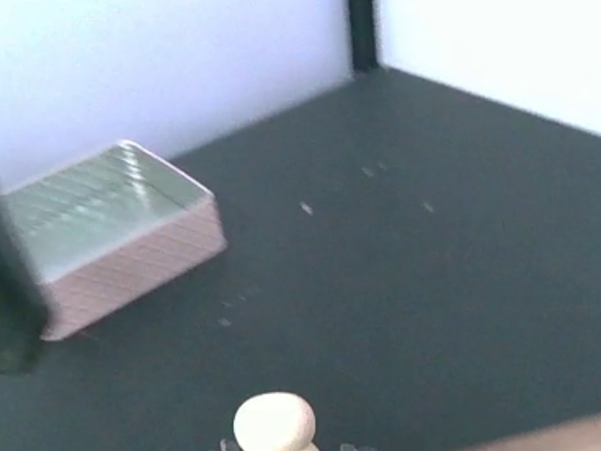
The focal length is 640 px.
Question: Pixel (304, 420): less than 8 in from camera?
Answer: yep

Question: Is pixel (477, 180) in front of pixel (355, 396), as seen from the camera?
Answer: nope

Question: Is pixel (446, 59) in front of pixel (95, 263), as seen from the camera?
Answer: nope

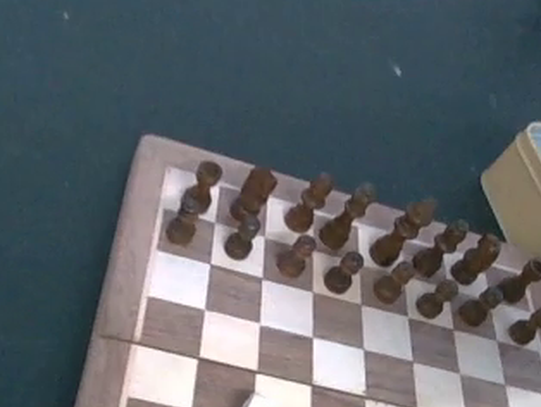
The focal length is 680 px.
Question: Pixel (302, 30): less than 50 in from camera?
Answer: yep

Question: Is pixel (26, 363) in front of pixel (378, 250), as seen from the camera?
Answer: yep

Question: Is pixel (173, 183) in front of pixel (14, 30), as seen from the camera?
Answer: yep

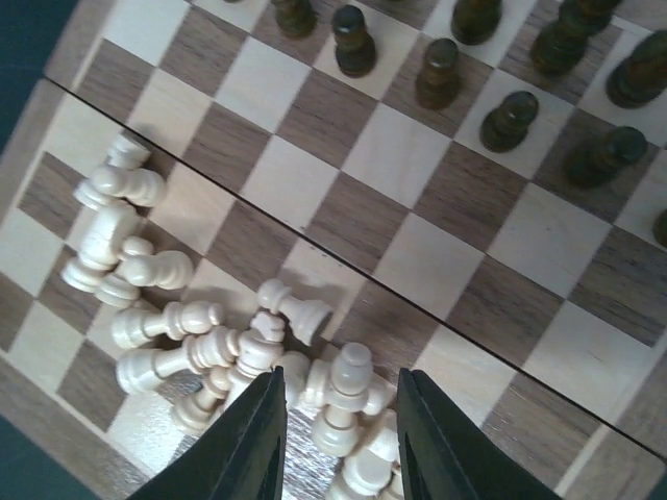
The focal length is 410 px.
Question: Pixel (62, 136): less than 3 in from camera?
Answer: nope

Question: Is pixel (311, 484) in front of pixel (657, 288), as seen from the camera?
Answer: nope

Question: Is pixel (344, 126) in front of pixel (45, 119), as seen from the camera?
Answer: yep

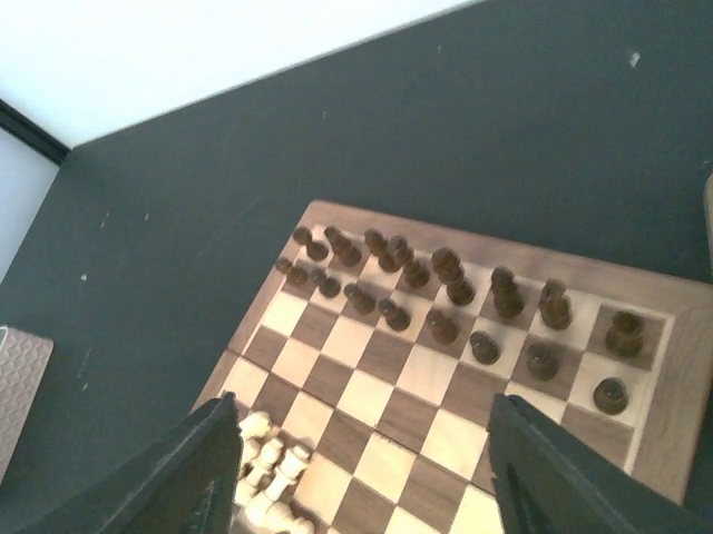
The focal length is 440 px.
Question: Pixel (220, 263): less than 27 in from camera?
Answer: yep

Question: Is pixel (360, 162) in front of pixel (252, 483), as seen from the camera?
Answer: nope

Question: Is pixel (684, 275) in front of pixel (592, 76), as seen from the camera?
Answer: yep

